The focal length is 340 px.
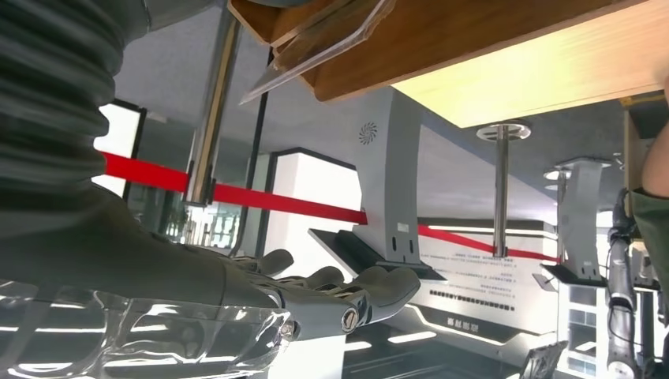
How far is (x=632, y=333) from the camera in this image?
4.235 feet

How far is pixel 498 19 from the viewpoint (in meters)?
0.100

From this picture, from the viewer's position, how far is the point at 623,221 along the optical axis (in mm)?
1516

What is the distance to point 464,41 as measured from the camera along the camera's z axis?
106 mm

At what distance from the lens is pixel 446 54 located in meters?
0.111

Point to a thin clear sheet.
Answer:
(315, 39)

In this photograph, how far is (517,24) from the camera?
95 mm
